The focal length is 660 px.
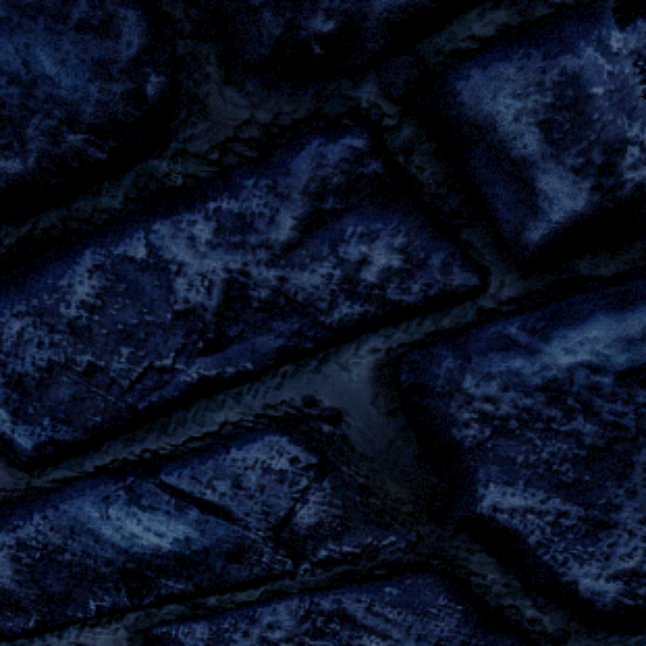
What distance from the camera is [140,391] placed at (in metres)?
1.35

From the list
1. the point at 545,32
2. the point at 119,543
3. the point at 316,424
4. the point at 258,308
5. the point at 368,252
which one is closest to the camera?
the point at 545,32

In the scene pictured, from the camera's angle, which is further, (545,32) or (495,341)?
(495,341)

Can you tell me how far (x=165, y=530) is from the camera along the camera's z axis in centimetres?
154

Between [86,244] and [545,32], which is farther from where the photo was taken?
[86,244]

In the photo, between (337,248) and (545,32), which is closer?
(545,32)

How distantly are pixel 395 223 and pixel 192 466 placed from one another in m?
0.68

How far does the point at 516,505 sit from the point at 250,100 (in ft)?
3.10

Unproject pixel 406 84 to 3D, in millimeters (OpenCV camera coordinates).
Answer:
(130, -374, 989)

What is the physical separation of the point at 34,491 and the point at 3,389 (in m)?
0.26

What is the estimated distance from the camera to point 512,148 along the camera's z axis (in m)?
1.03

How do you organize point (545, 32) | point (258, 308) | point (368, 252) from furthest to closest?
1. point (258, 308)
2. point (368, 252)
3. point (545, 32)

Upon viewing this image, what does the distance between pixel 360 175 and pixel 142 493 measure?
85 cm

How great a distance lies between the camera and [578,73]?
982 millimetres

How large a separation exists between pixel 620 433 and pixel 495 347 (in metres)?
0.29

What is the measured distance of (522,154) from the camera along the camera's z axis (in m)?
1.04

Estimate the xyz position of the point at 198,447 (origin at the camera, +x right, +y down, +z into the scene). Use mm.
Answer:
(-253, 238, 1410)

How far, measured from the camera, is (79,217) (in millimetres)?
1158

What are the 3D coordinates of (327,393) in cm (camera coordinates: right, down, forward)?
(1, 12, 131)

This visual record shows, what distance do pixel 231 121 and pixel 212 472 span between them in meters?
0.74

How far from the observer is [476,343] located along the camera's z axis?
1226mm

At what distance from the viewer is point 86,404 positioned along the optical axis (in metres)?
1.38

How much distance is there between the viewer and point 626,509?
139cm
